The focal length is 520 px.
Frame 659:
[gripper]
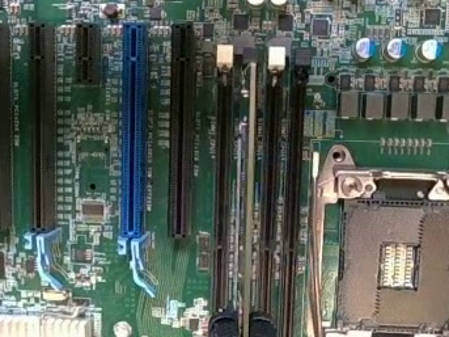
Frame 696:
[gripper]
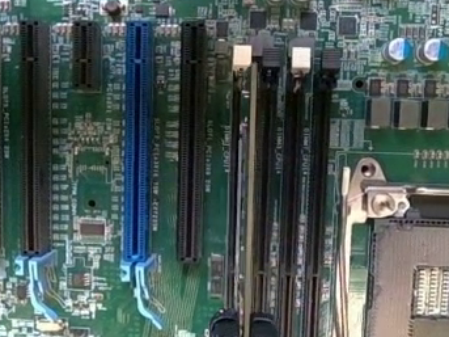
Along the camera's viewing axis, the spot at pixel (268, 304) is 20.3 centimetres out.
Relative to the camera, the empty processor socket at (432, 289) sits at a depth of 20.4 centimetres.
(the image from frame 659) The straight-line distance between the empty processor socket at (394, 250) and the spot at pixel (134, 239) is 11.3 centimetres.
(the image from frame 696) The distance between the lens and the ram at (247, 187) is 19.7 centimetres.
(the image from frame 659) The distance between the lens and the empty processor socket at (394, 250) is 22.7 centimetres.
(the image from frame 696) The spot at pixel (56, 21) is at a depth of 19.8 centimetres.
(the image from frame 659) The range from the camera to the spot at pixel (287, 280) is 22.4 centimetres.
